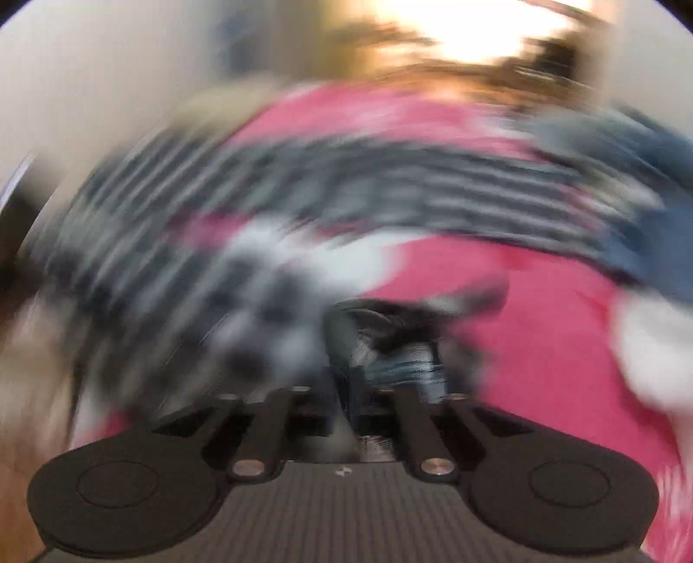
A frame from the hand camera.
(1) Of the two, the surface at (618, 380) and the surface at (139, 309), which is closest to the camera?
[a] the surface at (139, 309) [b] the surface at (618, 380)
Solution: b
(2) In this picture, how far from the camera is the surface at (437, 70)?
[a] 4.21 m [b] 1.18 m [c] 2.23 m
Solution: c
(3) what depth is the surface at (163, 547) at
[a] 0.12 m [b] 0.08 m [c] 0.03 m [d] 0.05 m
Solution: c
